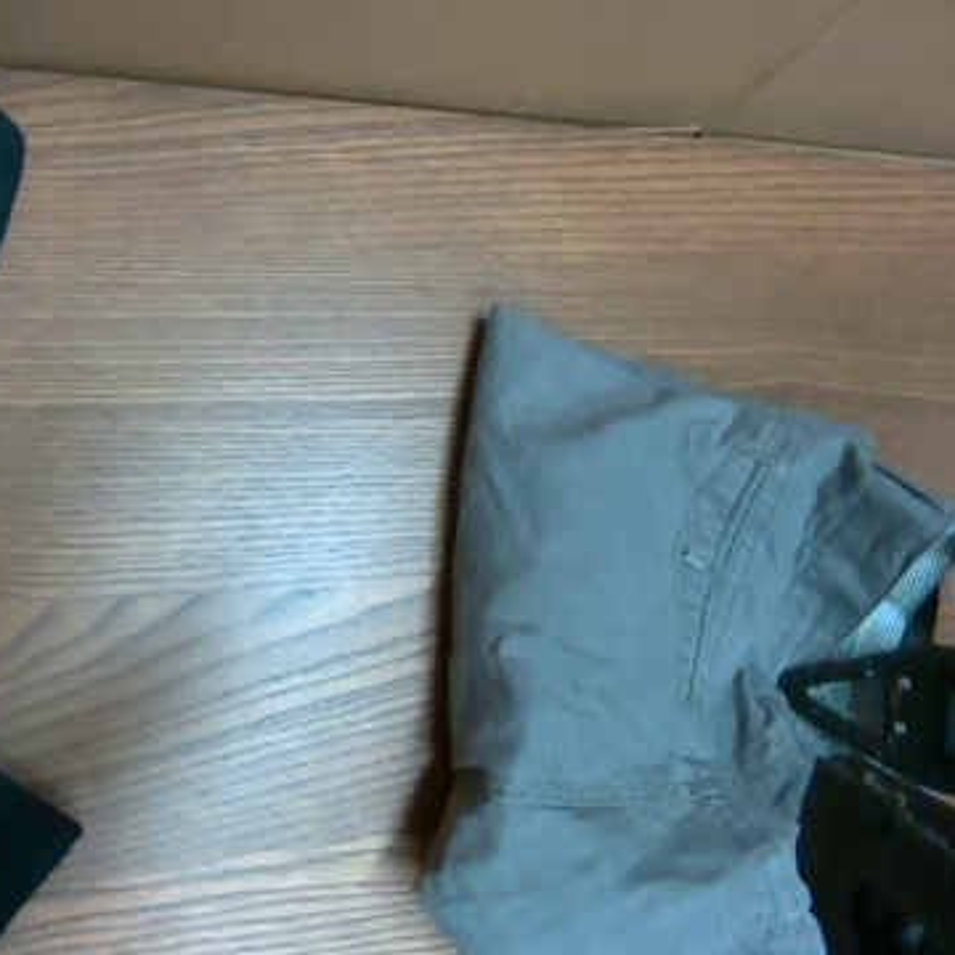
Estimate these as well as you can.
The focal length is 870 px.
camera range to the grey cloth at 701,547 - 0.444 metres.
the grey cloth at 701,547 lateral offset - Right: 0.158 metres.
